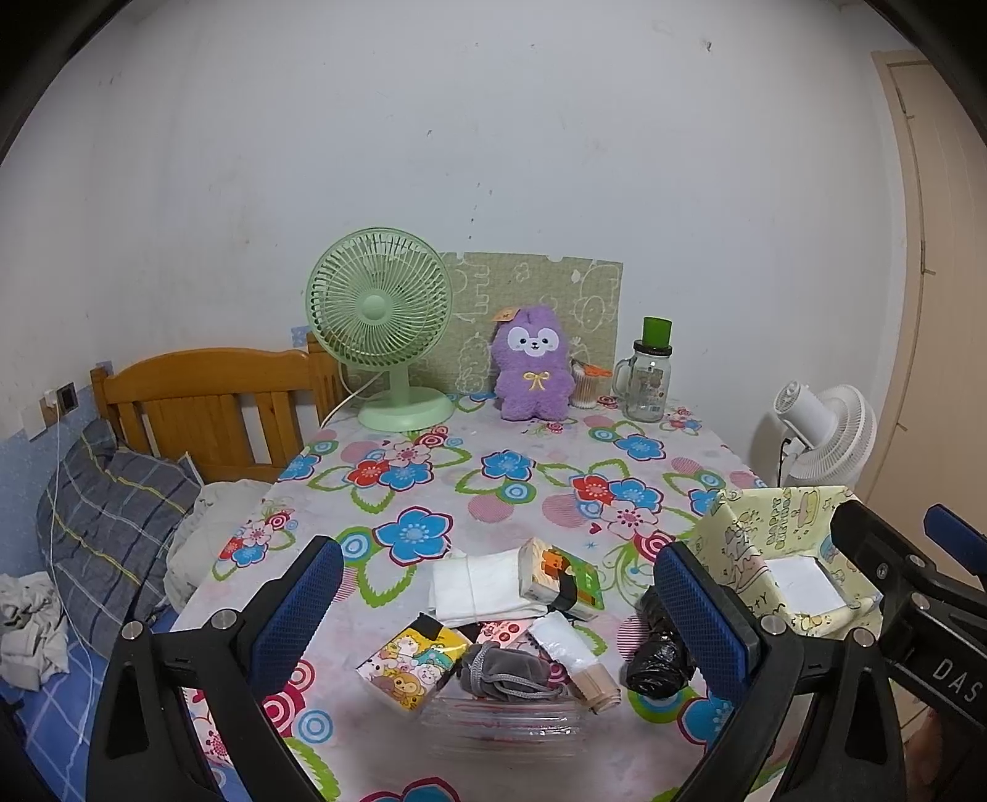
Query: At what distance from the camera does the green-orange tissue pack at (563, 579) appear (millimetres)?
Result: 281 mm.
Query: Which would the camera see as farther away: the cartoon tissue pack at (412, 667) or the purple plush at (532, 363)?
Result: The purple plush.
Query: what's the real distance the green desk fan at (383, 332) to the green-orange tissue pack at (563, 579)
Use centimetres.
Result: 40.0 cm.
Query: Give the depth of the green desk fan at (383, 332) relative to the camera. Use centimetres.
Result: 50.5 cm.
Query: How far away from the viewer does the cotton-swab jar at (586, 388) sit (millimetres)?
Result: 702 mm.
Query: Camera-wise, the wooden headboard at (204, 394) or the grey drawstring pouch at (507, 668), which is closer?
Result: The grey drawstring pouch.
